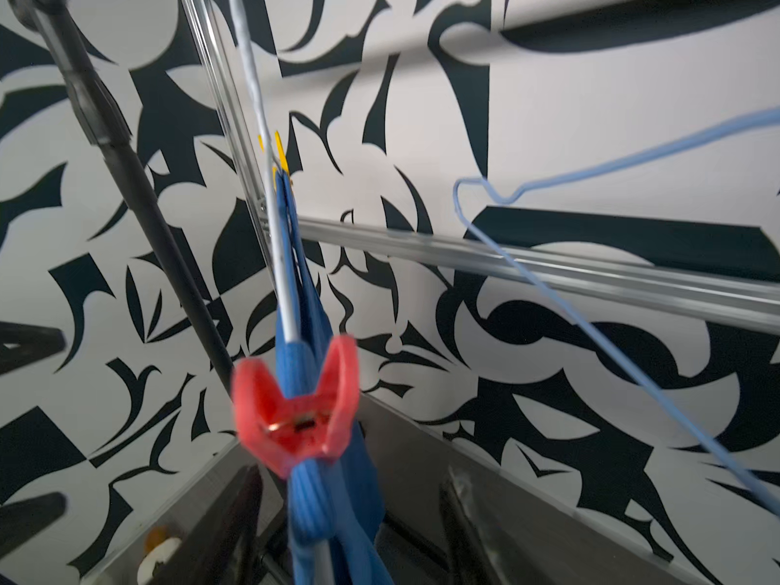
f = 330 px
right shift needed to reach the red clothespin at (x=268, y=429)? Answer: no
